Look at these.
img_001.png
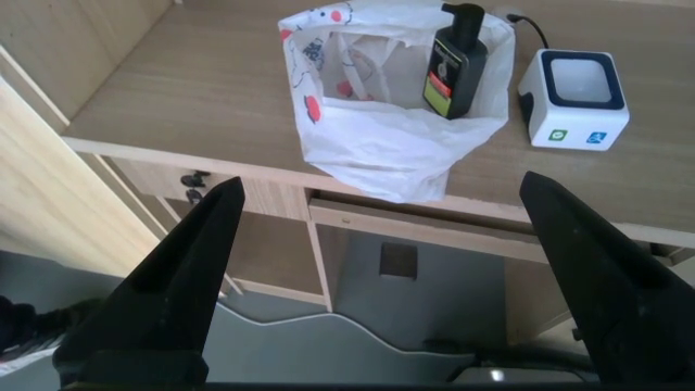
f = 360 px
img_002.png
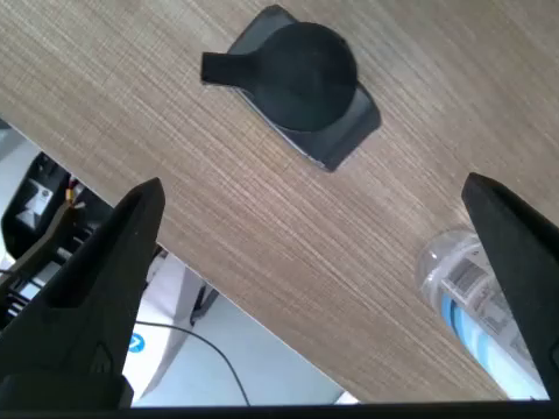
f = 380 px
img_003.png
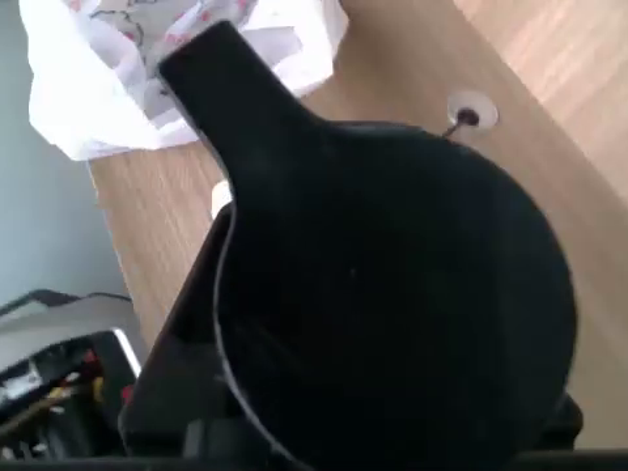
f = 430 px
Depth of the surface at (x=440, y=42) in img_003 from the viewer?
Roughly 56.1cm.

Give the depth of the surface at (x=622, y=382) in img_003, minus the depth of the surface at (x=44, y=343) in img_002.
34.2cm.

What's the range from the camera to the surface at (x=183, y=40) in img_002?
Roughly 24.3cm.

